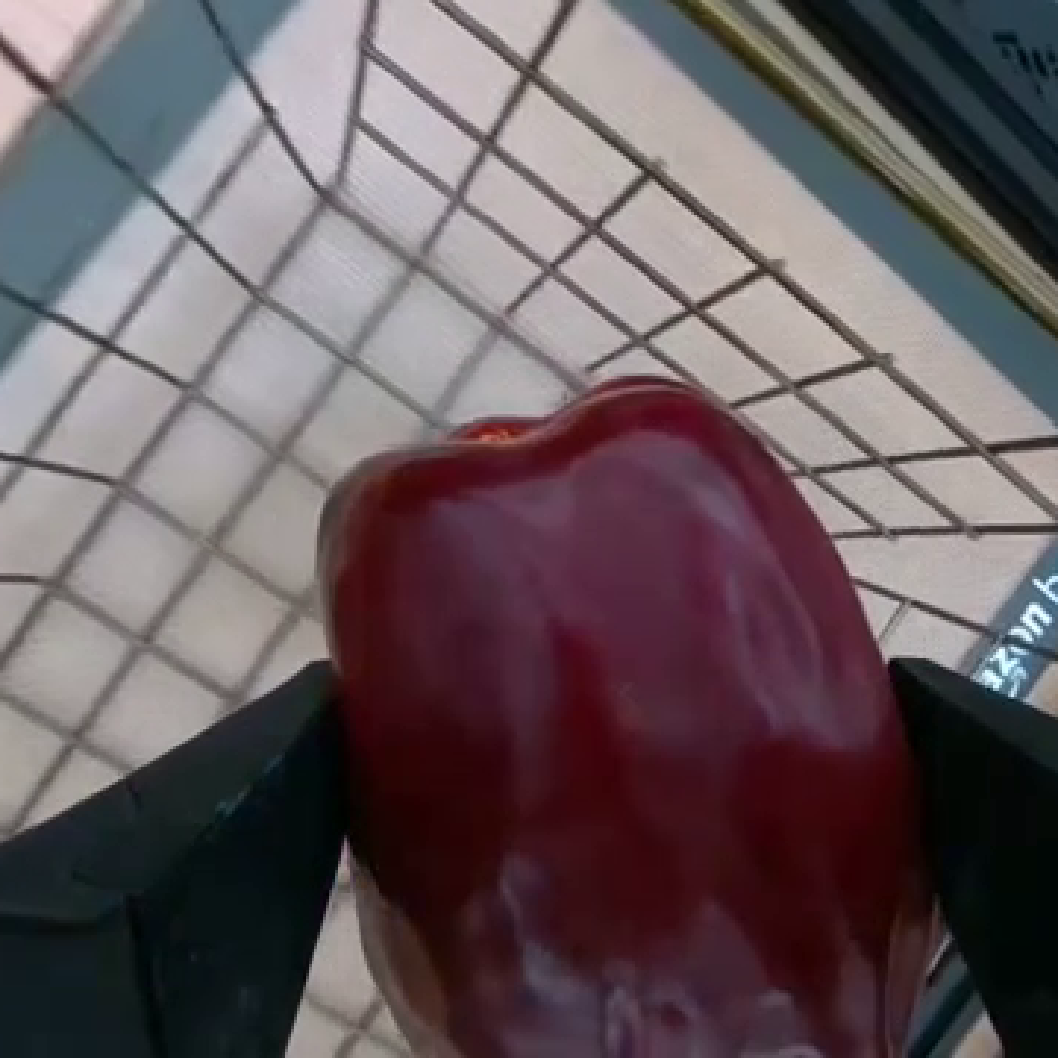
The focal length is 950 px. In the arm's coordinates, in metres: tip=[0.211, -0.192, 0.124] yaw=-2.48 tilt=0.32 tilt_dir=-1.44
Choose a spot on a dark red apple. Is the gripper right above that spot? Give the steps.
Dark red apple: at (606, 703)
Where the gripper would land: (616, 694)
Error right in the picture ≈ -0.007 m
Error up in the picture ≈ 0.006 m
Picture right, in the arm's axes = (cos(yaw), sin(yaw)) = (cos(-2.48), sin(-2.48)) = (-0.789, -0.614)
Picture up, in the arm's axes = (-sin(yaw), cos(yaw)) = (0.614, -0.789)
Move = error right · picture right + error up · picture up = -0.007 · (-0.789, -0.614) + 0.006 · (0.614, -0.789) = (0.009, 0.000) m
Target = tip + move = (0.211, -0.192) + (0.009, 0.000) = (0.220, -0.192) m
Distance to move = √(0.009² + 0.000²) = 0.009 m
Lined up (within 0.02 m)? 0.009 < 0.02, so yes
